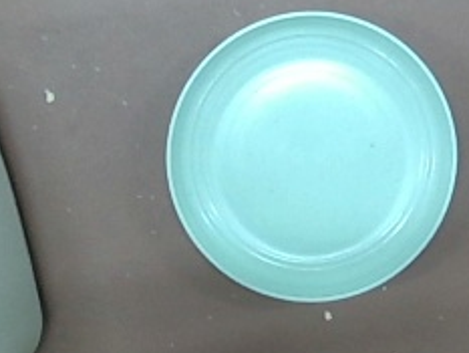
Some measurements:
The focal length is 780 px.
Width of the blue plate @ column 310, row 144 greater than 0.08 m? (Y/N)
Y
